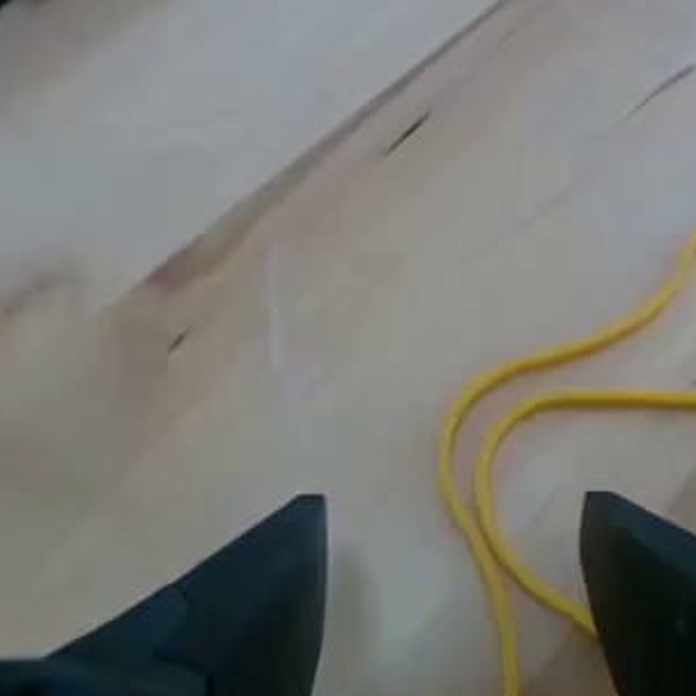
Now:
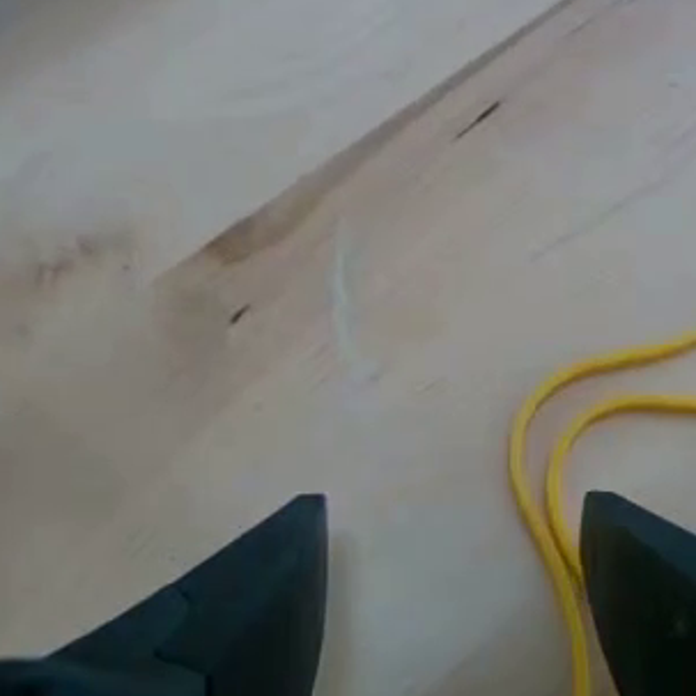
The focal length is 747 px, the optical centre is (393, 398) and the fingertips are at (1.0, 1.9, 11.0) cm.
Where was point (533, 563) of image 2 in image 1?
[465, 561]
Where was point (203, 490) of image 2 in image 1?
[156, 505]
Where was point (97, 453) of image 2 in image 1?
[55, 476]
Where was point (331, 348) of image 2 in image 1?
[267, 366]
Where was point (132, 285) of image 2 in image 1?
[81, 319]
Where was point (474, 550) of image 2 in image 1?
[407, 548]
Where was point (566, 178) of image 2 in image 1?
[490, 185]
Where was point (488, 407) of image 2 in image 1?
[417, 412]
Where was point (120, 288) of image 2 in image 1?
[70, 322]
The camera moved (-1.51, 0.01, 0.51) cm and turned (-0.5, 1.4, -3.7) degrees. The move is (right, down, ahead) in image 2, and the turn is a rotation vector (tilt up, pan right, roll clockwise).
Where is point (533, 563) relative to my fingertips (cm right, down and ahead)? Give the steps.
Match in image 1: (465, 561)
Lens distortion: small
With the camera's turn undone = (465, 561) rotated by (0.5, -1.4, 3.7) degrees = (436, 558)
Disparity in x = 436 - 533 = -97 px
Pixels from centre = 436 - 393 = 43 px
Depth = (focal length · move right - pixels from centre · move ahead) / disparity = (747 · (-1.51) - 43 · 0.51) / (-97) = (-1127.97 - 21.93) / (-97) = -1149.9 / (-97) = 11.9 cm
Right of the camera = (x - centre x) · depth / focal length = (533 - 393) · 11.9 / 747 = 2.2 cm
Down from the camera = (y - centre y) · depth / focal length = (563 - 398) · 11.9 / 747 = 2.6 cm
Offset = (right, down, depth) - fingertips = (2.2, 2.6, 11.9) - (1.0, 1.9, 11.0) = (1.2, 0.7, 0.9) cm
Between the fingers? maybe
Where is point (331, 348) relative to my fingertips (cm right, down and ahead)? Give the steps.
Match in image 1: (267, 366)
Lens distortion: small
With the camera's turn undone = (267, 366) rotated by (0.5, -1.4, 3.7) degrees = (251, 351)
Disparity in x = 251 - 331 = -80 px
Pixels from centre = 251 - 393 = -142 px
Depth = (focal length · move right - pixels from centre · move ahead) / disparity = (747 · (-1.51) - (-142) · 0.51) / (-80) = (-1127.97 - (-72.42)) / (-80) = -1055.55 / (-80) = 13.2 cm
Right of the camera = (x - centre x) · depth / focal length = (331 - 393) · 13.2 / 747 = -1.1 cm
Down from the camera = (y - centre y) · depth / focal length = (348 - 398) · 13.2 / 747 = -0.9 cm
Offset = (right, down, depth) - fingertips = (-1.1, -0.9, 13.2) - (1.0, 1.9, 11.0) = (-2.1, -2.8, 2.2) cm
Between the fingers? no
